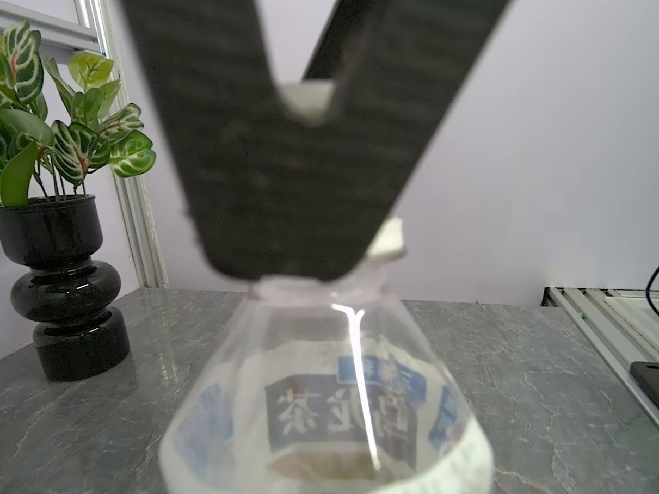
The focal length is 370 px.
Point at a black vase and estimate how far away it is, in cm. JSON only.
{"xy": [62, 295], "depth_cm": 37.5}
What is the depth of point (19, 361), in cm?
45.1
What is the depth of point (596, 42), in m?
0.469
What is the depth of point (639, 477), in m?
0.253
